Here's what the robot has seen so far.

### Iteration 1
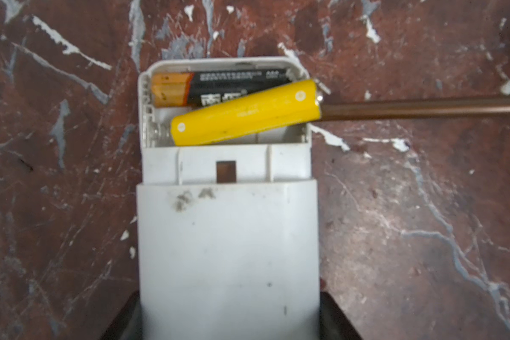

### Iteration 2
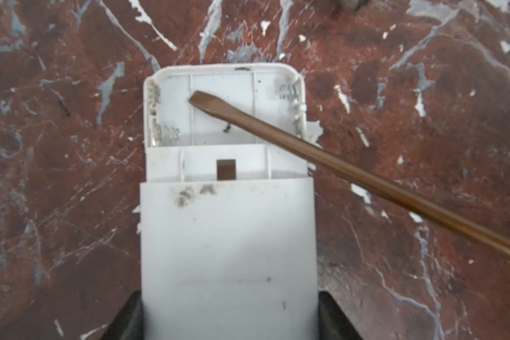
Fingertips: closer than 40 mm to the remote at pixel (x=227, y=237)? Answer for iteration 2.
Yes
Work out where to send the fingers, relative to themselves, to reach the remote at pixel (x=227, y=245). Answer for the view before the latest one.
The move is 2 mm to the left, 28 mm up and 0 mm back.
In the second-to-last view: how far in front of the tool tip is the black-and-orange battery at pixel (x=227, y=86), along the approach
Close to 22 mm.
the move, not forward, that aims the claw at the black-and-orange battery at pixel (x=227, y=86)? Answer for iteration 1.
Go 1 mm to the left and 64 mm up.
